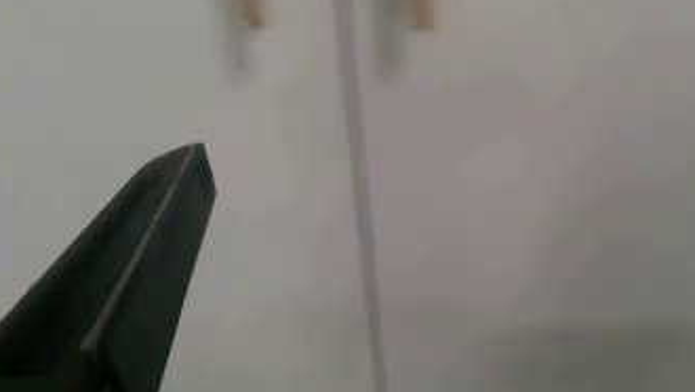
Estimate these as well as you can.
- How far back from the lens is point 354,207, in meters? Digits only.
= 0.442
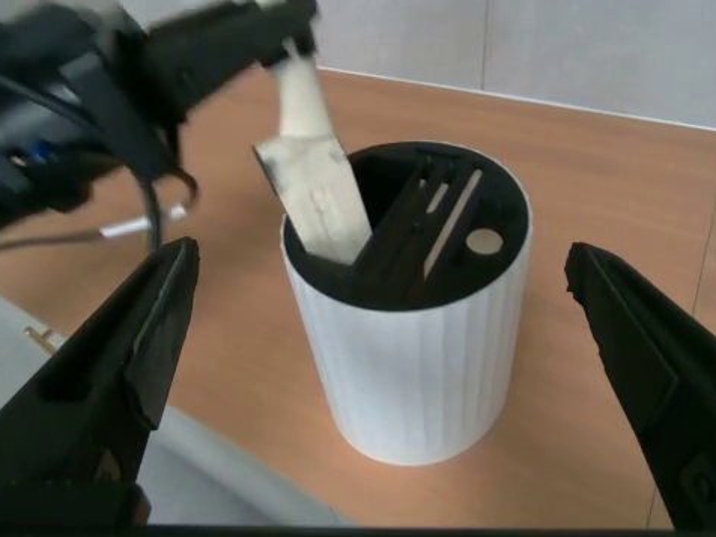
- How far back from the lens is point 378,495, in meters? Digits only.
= 0.389
